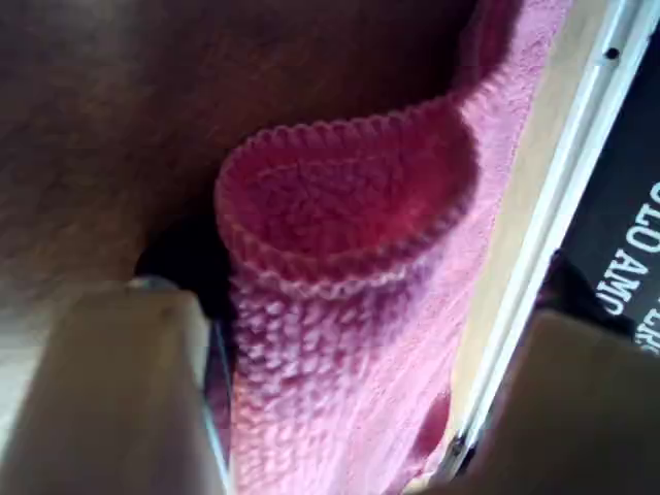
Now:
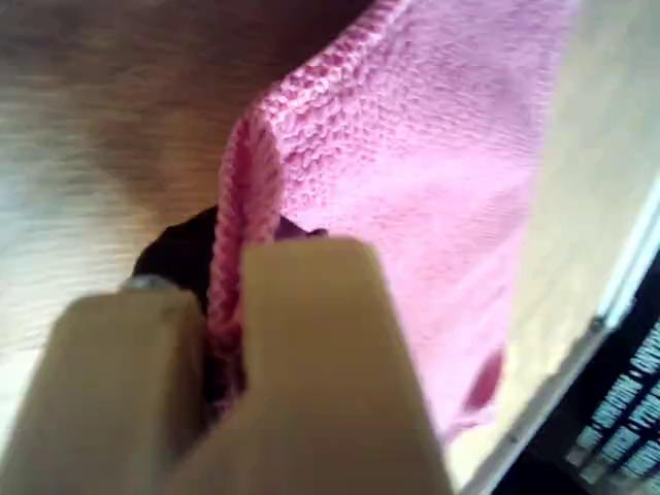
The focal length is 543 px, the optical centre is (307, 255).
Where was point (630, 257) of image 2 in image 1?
[481, 386]
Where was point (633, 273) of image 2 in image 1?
[485, 401]
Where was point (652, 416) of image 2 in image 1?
out of view
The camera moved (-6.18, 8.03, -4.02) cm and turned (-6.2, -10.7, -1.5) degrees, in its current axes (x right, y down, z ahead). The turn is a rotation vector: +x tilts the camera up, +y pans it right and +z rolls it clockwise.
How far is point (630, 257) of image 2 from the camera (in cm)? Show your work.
Match in image 1: (481, 386)
Lens distortion: small
Without the rotation = (481, 386) rotated by (6.2, 10.7, 1.5) degrees = (593, 339)
Shift in y = 339 - 257 = 82 px
Pixels from centre = 339 - 255 = 84 px
Depth = (focal length × move down - pixels from centre × move ahead) / shift = (543 × 8.03 - 84 × (-4.02)) / 82 = (4360.29 - (-337.68)) / 82 = 4697.97 / 82 = 57.3 cm
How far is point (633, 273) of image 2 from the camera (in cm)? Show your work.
Match in image 1: (485, 401)
Lens distortion: small
Without the rotation = (485, 401) rotated by (6.2, 10.7, 1.5) degrees = (597, 355)
Shift in y = 355 - 273 = 82 px
Pixels from centre = 355 - 255 = 100 px
Depth = (focal length × move down - pixels from centre × move ahead) / shift = (543 × 8.03 - 100 × (-4.02)) / 82 = (4360.29 - (-402)) / 82 = 4762.29 / 82 = 58.1 cm
